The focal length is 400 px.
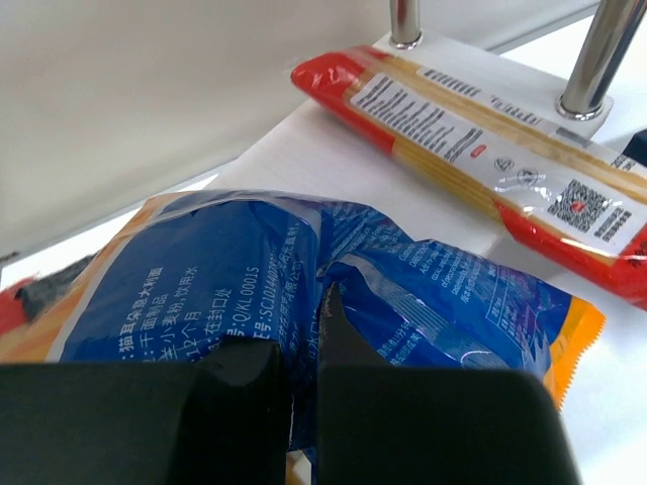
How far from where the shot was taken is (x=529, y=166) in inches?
9.00

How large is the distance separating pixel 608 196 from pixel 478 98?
100 mm

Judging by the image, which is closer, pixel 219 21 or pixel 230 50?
pixel 219 21

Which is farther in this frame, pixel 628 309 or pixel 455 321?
pixel 628 309

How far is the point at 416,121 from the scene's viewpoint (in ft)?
0.854

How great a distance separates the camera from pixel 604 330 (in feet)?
0.868

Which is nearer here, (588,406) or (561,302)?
(561,302)

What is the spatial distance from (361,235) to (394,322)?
39 millimetres

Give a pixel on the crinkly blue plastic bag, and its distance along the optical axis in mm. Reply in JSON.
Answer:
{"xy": [202, 273], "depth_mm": 103}

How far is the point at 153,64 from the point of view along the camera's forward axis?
0.345 meters

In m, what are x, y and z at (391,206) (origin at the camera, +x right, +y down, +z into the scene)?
(0.045, -0.026, 0.263)

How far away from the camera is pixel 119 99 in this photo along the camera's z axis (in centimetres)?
36.0

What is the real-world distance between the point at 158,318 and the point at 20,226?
0.436m

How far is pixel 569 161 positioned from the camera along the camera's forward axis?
0.734 feet

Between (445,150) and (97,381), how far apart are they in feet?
0.798

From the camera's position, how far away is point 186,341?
0.290 ft

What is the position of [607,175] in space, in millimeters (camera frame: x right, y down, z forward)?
(155, -39, 215)

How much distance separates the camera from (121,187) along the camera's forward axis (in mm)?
430
